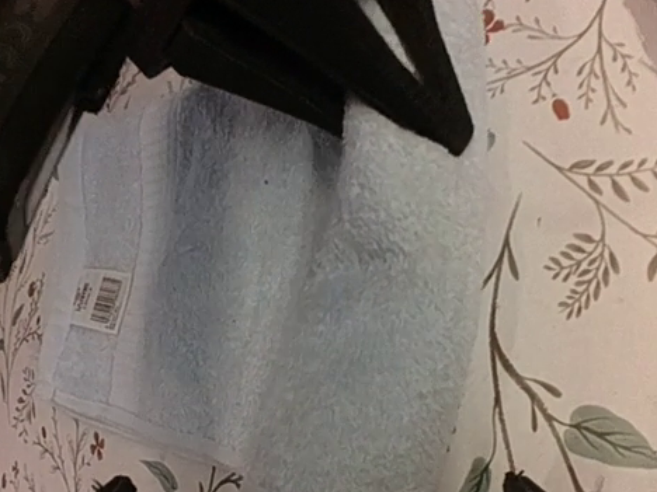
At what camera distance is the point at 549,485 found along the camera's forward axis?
0.367 ft

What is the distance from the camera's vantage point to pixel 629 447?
104mm

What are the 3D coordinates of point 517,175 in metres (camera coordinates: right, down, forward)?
(0.060, -0.023, 0.143)

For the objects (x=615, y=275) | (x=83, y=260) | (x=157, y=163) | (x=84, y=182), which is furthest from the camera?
(x=84, y=182)

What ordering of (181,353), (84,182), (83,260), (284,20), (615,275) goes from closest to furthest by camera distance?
1. (284,20)
2. (615,275)
3. (181,353)
4. (83,260)
5. (84,182)

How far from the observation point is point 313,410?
10.4 centimetres

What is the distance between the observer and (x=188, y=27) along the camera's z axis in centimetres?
10.9

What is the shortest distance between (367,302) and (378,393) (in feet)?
0.069

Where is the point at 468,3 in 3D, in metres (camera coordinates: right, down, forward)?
(0.049, -0.086, 0.150)

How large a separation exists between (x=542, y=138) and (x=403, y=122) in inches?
2.18

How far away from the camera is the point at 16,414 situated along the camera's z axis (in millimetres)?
267

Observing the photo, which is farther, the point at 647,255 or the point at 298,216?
the point at 298,216

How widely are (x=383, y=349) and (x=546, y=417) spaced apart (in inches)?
2.27

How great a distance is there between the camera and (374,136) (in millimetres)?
118

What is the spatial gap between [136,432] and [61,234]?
0.152 metres

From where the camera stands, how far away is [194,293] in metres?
0.195

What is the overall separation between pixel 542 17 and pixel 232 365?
176 millimetres

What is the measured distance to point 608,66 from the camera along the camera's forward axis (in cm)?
13.5

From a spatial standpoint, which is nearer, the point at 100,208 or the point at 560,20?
the point at 560,20

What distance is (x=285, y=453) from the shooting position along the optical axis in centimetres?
10.3

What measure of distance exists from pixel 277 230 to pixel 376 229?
72 millimetres

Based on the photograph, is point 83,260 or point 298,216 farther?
point 83,260

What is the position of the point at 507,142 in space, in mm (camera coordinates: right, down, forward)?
(59, -35, 148)
